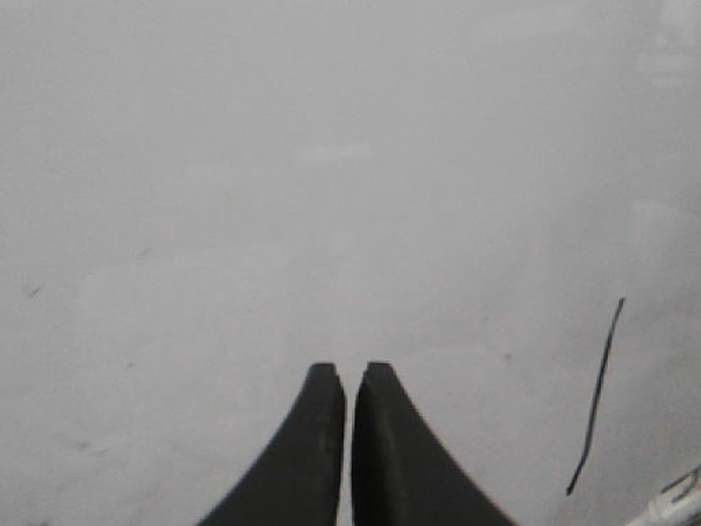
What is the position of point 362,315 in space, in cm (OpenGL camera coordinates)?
(0.4, -1.8, -24.6)

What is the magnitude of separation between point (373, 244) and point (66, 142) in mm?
104

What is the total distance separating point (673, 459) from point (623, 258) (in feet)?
0.412

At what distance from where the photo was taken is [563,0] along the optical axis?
0.246 meters

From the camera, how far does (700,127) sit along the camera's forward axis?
0.977 feet

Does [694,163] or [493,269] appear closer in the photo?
[493,269]

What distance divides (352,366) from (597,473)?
15.3 centimetres

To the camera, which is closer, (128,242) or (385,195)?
(128,242)

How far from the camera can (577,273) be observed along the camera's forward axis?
0.947ft

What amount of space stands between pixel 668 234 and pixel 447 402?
128 millimetres

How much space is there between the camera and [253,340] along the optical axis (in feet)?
0.754

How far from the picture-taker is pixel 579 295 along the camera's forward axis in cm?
29.3

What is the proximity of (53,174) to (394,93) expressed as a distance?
0.355ft

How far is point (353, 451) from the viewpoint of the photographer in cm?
11.1

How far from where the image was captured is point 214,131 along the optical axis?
204 mm

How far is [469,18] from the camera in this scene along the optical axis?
23.1 cm

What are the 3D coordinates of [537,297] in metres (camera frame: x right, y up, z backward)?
(0.076, -0.014, -0.282)

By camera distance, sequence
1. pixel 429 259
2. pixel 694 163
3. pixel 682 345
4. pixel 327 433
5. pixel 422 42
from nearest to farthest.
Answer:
pixel 327 433, pixel 422 42, pixel 429 259, pixel 694 163, pixel 682 345

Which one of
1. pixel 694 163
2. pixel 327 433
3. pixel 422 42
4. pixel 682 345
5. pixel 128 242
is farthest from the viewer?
pixel 682 345

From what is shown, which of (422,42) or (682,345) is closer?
(422,42)

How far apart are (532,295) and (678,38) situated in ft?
0.397

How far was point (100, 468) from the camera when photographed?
0.219 m

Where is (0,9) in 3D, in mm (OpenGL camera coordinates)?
(-88, 64, -171)
